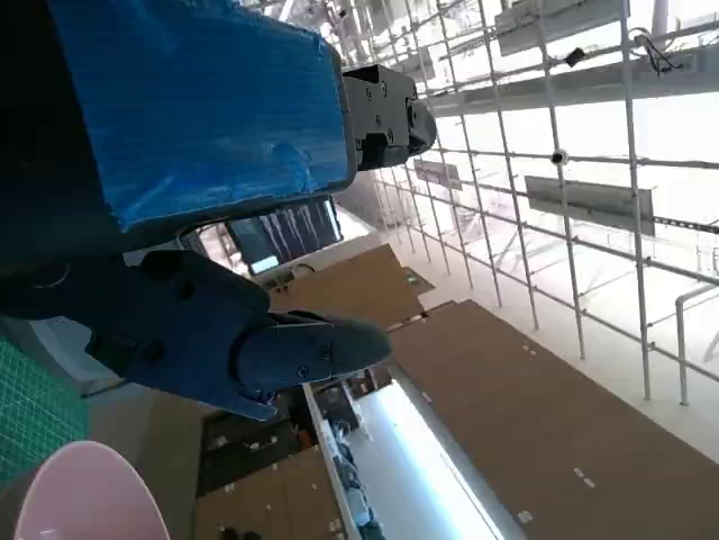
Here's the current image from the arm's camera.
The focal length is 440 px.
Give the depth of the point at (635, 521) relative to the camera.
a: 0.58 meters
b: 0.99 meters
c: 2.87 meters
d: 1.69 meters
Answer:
d
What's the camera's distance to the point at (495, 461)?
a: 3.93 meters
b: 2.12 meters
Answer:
b
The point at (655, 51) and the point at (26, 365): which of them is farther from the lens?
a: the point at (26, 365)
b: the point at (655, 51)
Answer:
b
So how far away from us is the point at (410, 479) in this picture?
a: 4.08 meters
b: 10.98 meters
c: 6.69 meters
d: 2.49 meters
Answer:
d
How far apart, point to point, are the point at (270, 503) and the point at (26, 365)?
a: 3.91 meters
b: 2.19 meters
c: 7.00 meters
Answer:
b
